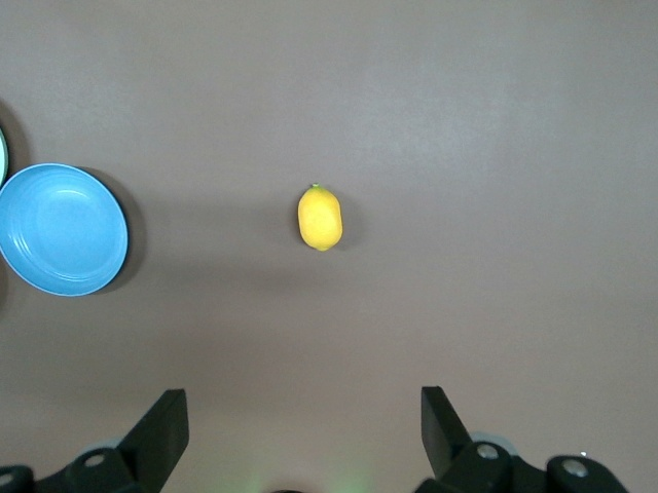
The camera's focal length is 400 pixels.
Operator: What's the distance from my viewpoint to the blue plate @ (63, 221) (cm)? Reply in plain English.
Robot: Measured from the camera, the blue plate @ (63, 221) is 59.1 centimeters away.
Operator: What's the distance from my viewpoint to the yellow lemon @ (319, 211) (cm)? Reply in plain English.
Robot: Measured from the camera, the yellow lemon @ (319, 211) is 52.3 centimeters away.
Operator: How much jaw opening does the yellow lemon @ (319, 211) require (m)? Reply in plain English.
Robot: For the yellow lemon @ (319, 211), the width is 0.055 meters.
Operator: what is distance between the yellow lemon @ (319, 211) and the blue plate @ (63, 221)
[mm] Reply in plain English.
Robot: A straight line from the yellow lemon @ (319, 211) to the blue plate @ (63, 221) would be 392 millimeters long.
